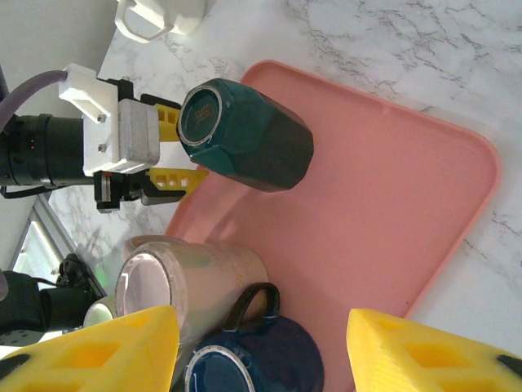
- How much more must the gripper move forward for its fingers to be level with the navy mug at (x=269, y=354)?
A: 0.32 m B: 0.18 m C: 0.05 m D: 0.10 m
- D: 0.10 m
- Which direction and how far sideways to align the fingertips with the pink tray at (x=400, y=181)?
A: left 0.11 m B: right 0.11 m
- B: right 0.11 m
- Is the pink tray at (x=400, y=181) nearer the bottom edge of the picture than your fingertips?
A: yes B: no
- B: no
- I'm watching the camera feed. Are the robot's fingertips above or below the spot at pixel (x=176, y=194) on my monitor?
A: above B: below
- B: below
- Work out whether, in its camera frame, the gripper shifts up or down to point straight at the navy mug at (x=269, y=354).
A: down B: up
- A: down
